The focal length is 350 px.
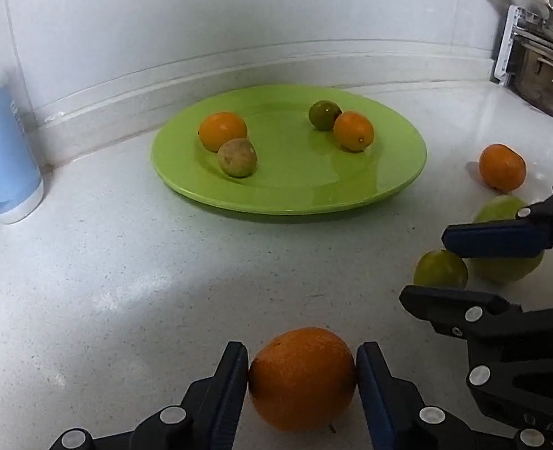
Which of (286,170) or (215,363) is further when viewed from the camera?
(286,170)

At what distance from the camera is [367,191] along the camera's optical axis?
8.28 inches

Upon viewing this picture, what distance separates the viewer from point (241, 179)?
0.243 meters

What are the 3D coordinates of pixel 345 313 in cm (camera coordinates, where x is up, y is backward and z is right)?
(-4.4, -16.4, 3.4)

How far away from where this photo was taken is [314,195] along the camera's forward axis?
0.700ft

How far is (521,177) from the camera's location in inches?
8.95

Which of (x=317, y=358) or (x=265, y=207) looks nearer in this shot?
(x=317, y=358)

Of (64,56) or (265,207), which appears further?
(64,56)

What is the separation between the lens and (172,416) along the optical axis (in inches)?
2.83

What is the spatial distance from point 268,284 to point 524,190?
0.245 metres

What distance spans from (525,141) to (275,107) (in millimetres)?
302

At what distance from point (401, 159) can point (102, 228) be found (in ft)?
0.733

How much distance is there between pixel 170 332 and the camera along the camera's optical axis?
0.518ft

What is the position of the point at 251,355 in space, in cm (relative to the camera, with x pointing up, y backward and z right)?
(-5.9, -14.8, -1.2)

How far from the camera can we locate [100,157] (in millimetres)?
300

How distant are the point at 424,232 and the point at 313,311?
0.096m

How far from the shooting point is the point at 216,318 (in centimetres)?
16.4

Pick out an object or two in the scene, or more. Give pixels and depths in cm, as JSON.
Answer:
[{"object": "bigger green fruit", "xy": [506, 269], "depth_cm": 15.4}, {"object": "green plate", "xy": [379, 175], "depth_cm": 23.3}, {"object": "large orange", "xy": [301, 382], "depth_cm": 10.0}]
